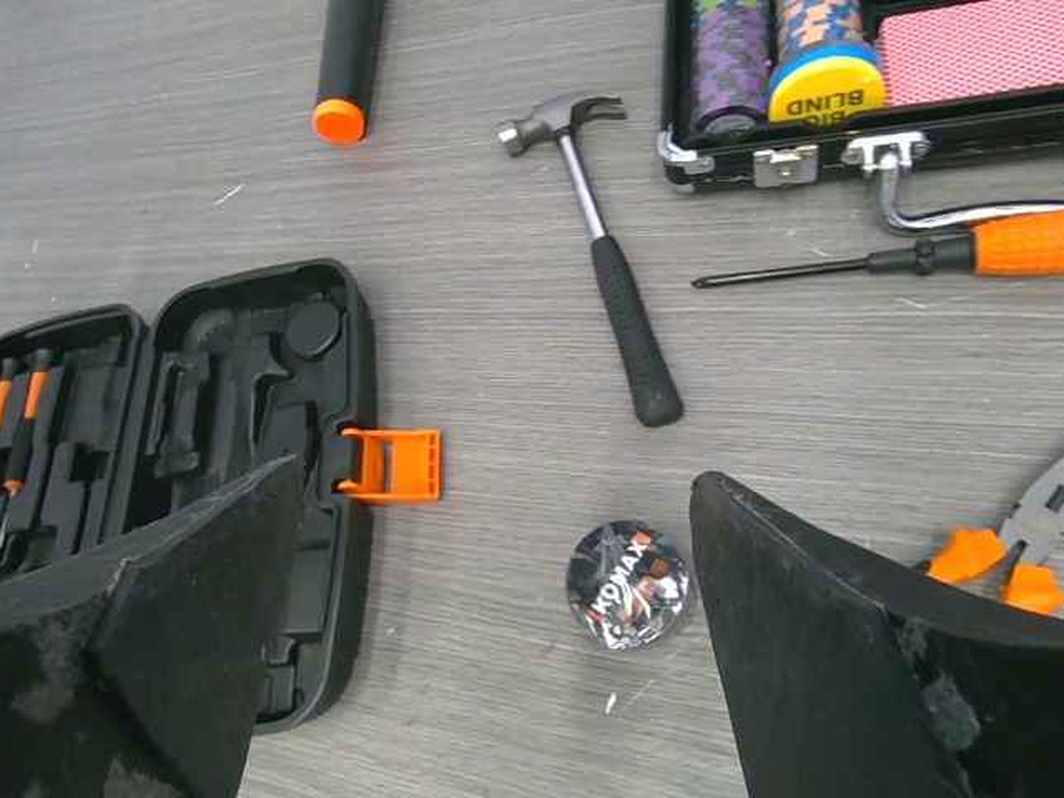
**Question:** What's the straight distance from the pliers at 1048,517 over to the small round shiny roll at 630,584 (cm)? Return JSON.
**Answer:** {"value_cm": 15.9}

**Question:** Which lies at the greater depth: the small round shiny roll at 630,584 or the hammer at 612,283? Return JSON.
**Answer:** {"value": "hammer"}

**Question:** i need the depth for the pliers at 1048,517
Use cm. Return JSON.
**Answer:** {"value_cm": 26.7}

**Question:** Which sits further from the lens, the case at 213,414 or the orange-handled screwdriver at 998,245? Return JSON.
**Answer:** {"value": "case"}

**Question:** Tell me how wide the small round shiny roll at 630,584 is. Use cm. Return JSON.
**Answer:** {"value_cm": 5.3}

